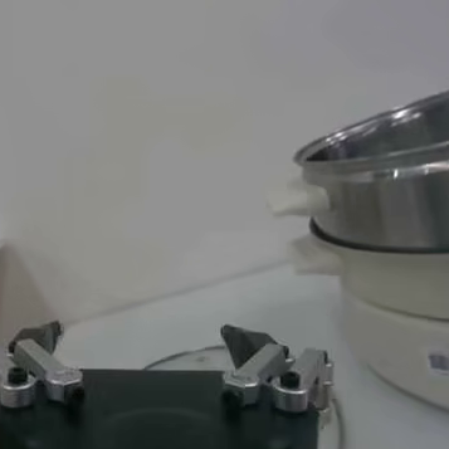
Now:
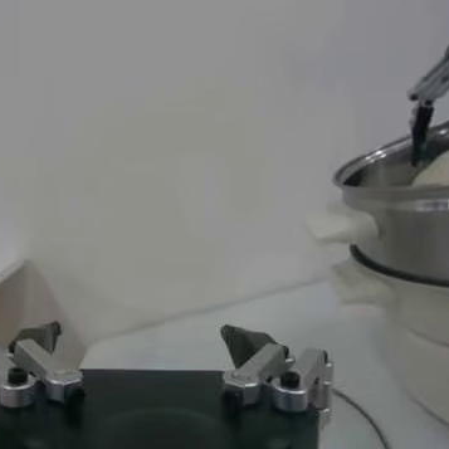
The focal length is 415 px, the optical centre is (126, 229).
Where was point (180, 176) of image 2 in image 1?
[156, 159]
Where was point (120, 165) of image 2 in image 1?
[97, 148]
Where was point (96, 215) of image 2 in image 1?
[73, 198]
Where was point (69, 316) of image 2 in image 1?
[48, 297]
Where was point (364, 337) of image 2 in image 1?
[326, 312]
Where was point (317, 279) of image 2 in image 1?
[287, 260]
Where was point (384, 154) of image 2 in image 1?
[343, 136]
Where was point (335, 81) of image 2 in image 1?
[305, 66]
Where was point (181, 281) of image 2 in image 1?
[157, 262]
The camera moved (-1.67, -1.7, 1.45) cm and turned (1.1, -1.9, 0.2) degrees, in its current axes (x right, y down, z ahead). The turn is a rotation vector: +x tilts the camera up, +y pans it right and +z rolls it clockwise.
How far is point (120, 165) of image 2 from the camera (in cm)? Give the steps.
Match in image 1: (97, 148)
Lens distortion: small
With the camera's turn undone = (97, 148) rotated by (-1.1, 1.9, -0.2) degrees = (111, 156)
Disparity in x = 111 - 120 = -9 px, too small to triangulate
Depth ≈ 71.2 cm
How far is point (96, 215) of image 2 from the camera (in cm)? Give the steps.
Match in image 1: (73, 198)
Lens distortion: small
With the camera's turn undone = (73, 198) rotated by (-1.1, 1.9, -0.2) degrees = (87, 206)
Disparity in x = 87 - 96 = -9 px, too small to triangulate
Depth ≈ 73.9 cm
